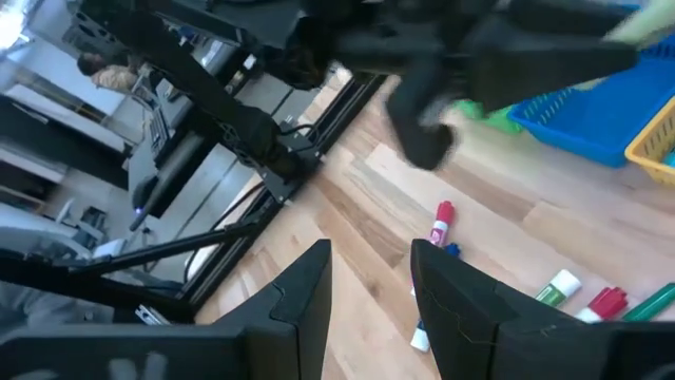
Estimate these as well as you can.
The left/right displacement of the yellow bin at (652, 144) relative to the tool tip is 25.0 centimeters to the right.
The approach-axis offset between the TCP and the yellow bin at (652, 144) is 18.4 centimeters.
The axial distance from the jaws to the blue bin at (586, 121) is 27.4 centimeters.
Laterally, the blue bin at (586, 121) lies away from the gripper tips by 25.6 centimeters to the right.
